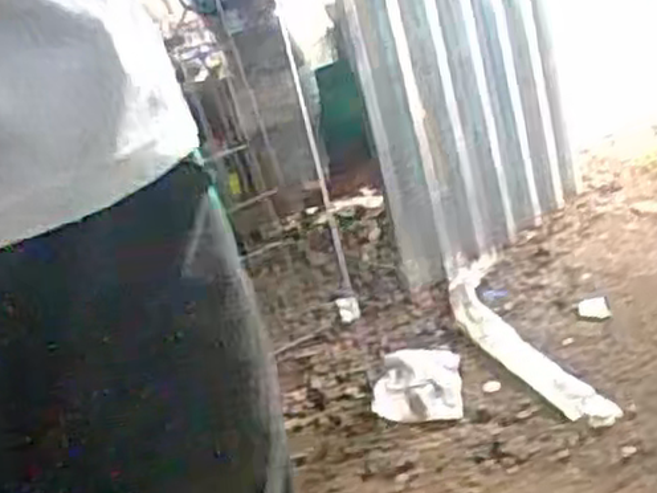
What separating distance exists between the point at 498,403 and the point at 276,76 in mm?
807

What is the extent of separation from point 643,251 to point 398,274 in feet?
1.746

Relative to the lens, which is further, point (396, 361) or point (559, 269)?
point (559, 269)

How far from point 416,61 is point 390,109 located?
13.7cm

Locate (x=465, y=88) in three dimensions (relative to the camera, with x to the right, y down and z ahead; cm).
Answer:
(29.5, -34.0, 199.6)

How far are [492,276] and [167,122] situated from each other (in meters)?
1.455

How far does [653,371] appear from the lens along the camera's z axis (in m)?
1.634

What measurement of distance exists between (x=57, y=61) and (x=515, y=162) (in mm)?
1721

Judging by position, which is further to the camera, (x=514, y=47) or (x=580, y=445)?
(x=514, y=47)

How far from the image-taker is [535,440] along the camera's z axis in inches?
59.63

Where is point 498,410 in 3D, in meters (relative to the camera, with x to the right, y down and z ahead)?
(0.297, 0.286, 1.619)

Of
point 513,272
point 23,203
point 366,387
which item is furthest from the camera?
point 513,272

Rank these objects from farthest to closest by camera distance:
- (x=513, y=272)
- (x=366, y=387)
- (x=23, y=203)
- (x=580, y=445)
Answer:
(x=513, y=272)
(x=366, y=387)
(x=580, y=445)
(x=23, y=203)

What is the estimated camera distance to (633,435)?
4.979 ft

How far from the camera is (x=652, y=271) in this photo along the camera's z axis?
1926 mm

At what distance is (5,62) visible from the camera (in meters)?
0.437

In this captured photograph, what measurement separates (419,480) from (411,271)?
55.1 centimetres

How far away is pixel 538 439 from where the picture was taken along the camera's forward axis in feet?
4.977

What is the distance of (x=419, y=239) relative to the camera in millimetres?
1922

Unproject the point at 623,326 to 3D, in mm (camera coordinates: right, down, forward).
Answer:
(576, 157, 1799)

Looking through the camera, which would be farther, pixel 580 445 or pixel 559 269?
pixel 559 269

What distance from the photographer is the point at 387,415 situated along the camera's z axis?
5.386 feet

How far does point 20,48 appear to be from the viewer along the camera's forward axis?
44.0 centimetres
